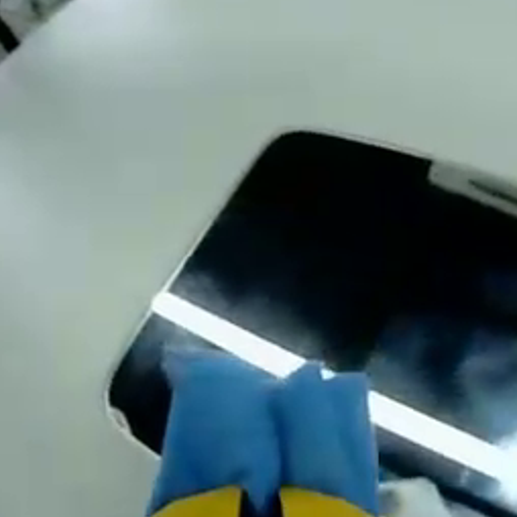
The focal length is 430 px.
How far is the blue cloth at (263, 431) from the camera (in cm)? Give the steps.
Physical span ~ 5.8 cm
Edges: (168, 431), (372, 433)
Span in pixels = sqrt((372 - 168)**2 + (433 - 431)**2) = 204 px
Depth = focal length * physical span / span in pixels = 430 * 5.8 / 204 = 12.2 cm
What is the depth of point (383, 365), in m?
0.13
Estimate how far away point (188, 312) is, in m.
0.17
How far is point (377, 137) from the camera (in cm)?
18.7
